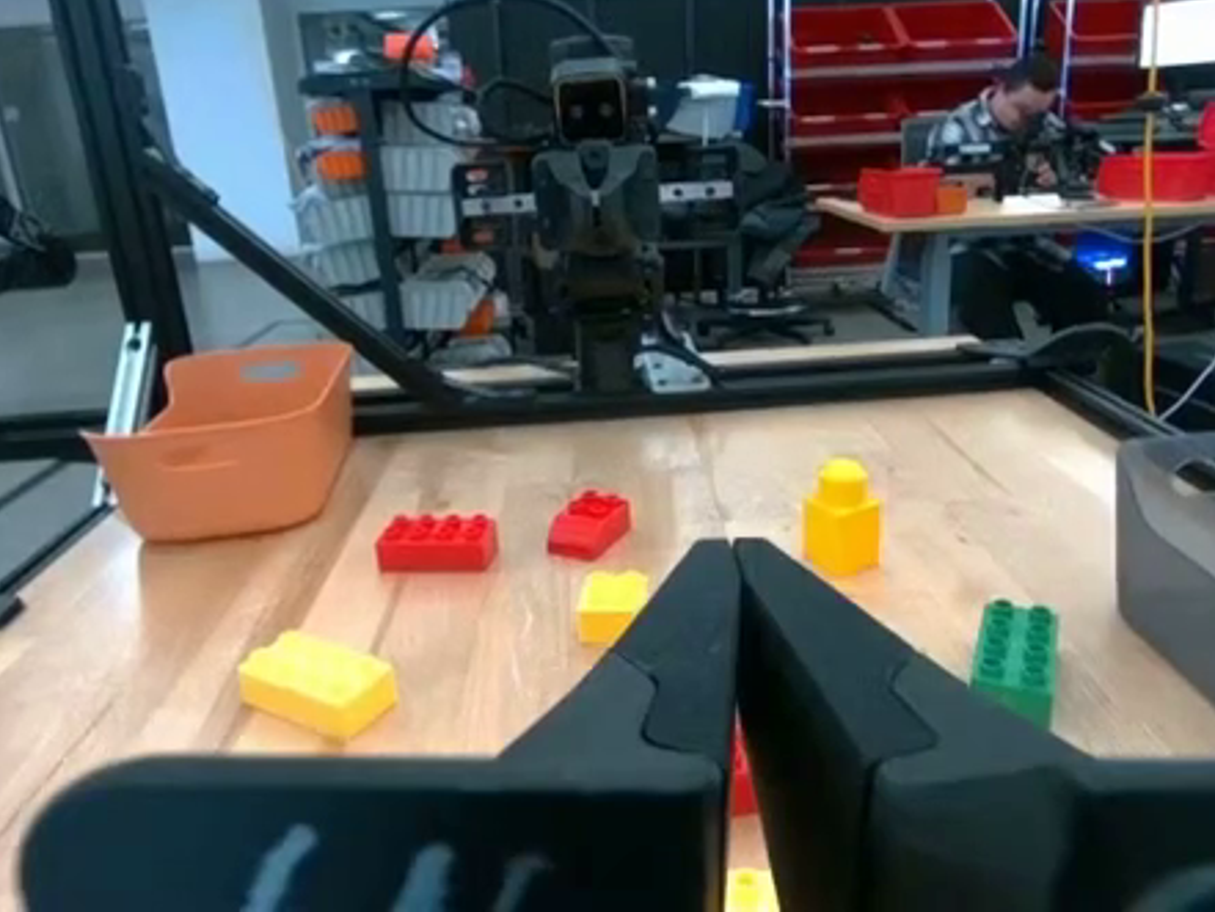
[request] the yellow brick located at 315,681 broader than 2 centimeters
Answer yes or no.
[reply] Yes
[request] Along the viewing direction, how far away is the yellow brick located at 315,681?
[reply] 38.2 centimeters
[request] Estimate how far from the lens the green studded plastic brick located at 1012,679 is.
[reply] 35.9 centimeters
